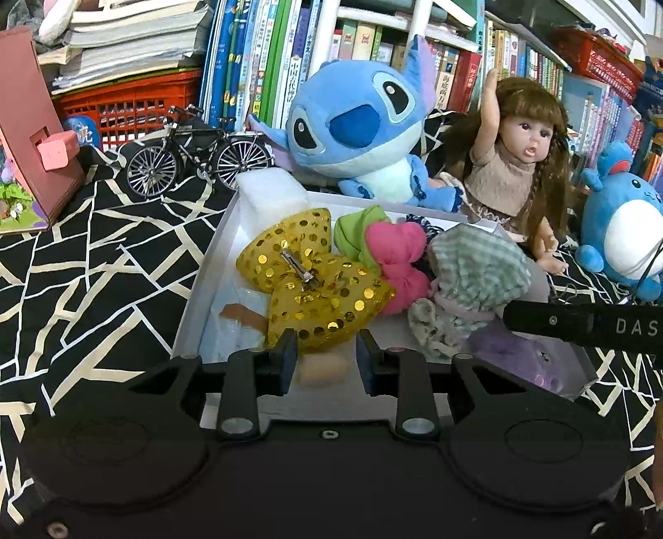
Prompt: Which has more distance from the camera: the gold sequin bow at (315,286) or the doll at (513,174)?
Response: The doll.

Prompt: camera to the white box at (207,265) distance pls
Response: Around 20.0cm.

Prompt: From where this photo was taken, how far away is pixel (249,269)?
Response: Around 21.9cm.

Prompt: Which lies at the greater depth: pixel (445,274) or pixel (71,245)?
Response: Pixel (71,245).

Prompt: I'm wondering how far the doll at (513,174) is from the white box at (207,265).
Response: Around 35.8cm.

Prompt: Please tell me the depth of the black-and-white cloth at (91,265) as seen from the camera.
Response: Around 21.0cm.

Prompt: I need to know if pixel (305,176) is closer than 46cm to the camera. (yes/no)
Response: Yes.

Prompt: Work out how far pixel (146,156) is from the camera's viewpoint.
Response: Around 28.7cm.

